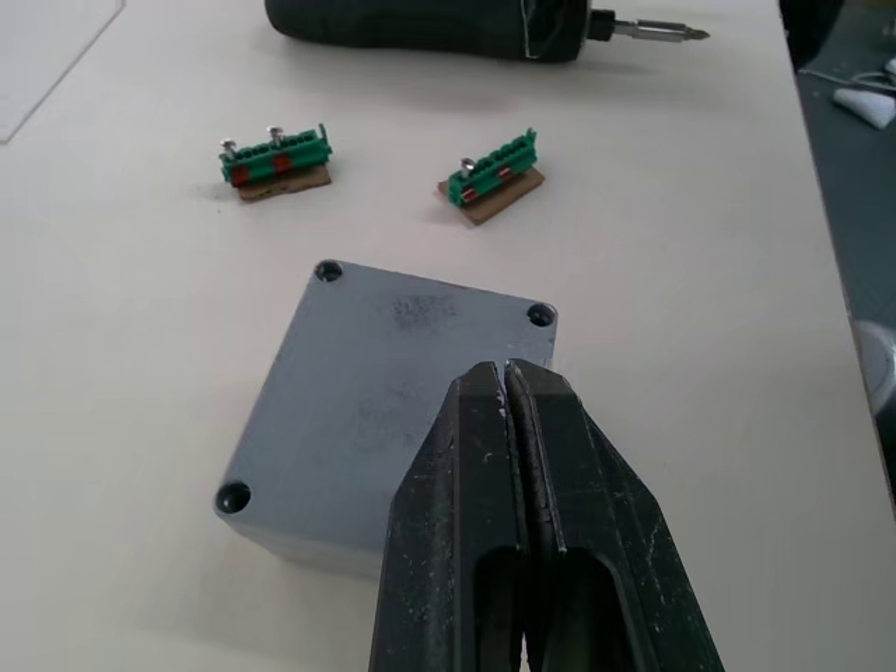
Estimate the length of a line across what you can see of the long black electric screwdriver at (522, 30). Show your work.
Actual span ≈ 22.3 cm
Endpoints: (280, 30), (704, 30)
Apparent span = 704 − 280 = 424 px
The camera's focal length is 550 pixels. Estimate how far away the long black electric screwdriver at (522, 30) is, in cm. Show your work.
Distance = focal length × actual span ÷ apparent span = 550 × 22.3 ÷ 424 = 28.9 cm
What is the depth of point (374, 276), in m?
0.149
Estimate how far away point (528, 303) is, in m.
0.146
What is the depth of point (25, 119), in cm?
25.6
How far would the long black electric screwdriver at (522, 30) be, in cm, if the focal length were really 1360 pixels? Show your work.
Distance = focal length × actual span ÷ apparent span = 1360 × 22.3 ÷ 424 = 71.5 cm
